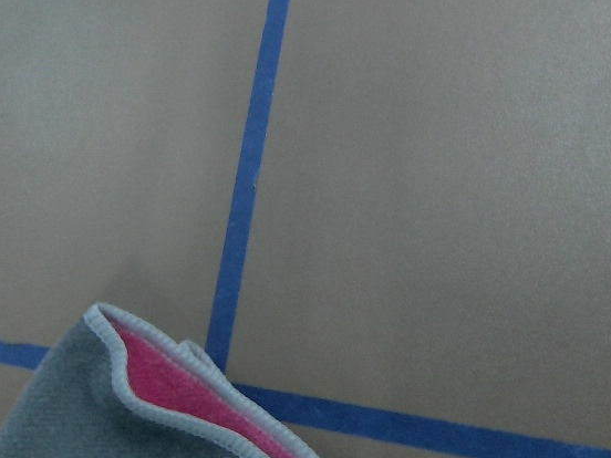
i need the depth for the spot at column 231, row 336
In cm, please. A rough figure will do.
20 centimeters
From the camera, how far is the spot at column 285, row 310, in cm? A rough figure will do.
19 centimeters
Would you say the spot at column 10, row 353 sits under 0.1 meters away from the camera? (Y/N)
N
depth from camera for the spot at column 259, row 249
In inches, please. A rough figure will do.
8 inches
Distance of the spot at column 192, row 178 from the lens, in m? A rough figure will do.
0.22 meters
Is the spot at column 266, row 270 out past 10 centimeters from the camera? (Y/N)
Y
